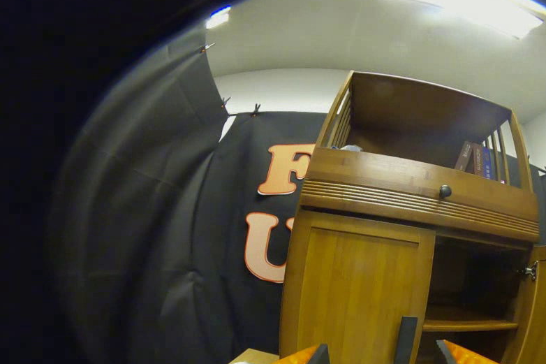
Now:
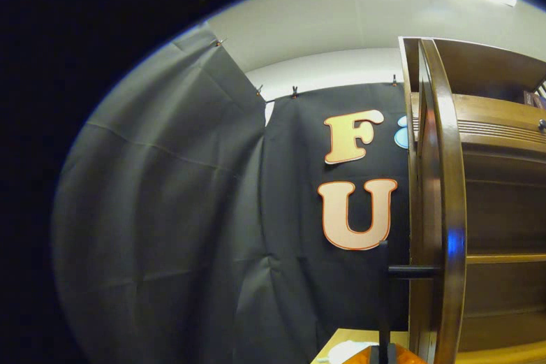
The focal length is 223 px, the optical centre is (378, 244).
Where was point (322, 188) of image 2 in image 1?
[249, 217]
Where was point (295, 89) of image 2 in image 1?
[257, 107]
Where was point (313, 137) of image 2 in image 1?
[256, 162]
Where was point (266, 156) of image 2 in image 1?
[211, 174]
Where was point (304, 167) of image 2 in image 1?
[242, 191]
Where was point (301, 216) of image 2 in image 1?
[229, 238]
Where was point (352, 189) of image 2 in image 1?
[276, 223]
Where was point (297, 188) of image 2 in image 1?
[230, 210]
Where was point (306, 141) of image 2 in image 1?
[250, 165]
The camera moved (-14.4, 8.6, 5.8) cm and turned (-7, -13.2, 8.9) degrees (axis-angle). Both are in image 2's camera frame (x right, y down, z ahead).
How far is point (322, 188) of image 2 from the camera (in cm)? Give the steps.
In image 1: (249, 217)
Lens distortion: too large to triangulate
Depth by eye ≈ 90.2 cm
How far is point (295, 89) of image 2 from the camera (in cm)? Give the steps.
In image 1: (257, 107)
Lens distortion: too large to triangulate
Depth by eye ≈ 93.9 cm
